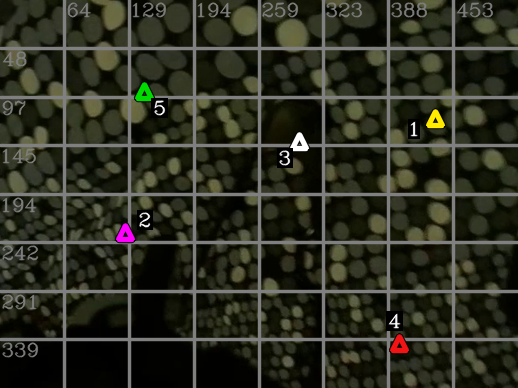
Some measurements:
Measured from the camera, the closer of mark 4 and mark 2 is mark 4.
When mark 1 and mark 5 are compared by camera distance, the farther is mark 5.
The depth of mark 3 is 42.4 cm.
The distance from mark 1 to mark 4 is 14.7 cm.
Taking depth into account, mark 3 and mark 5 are 13.3 cm apart.
